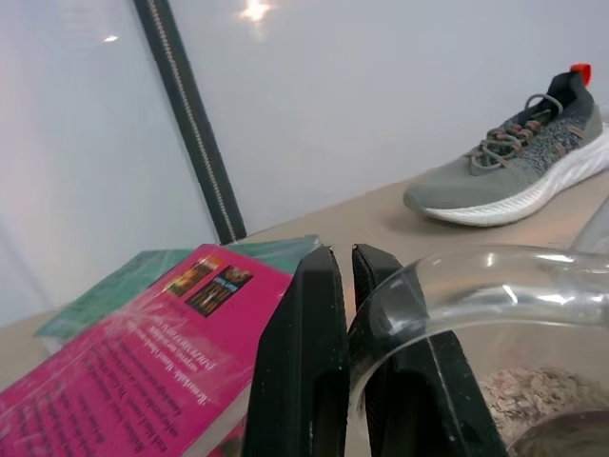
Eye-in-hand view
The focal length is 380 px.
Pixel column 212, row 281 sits 28.6 centimetres from the camera.
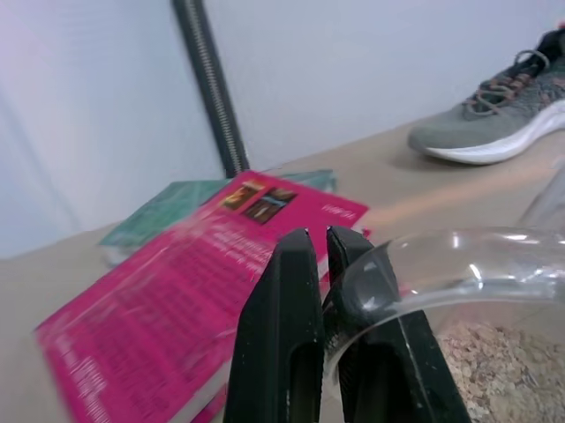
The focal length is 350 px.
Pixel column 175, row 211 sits 41.7 centimetres from the camera.
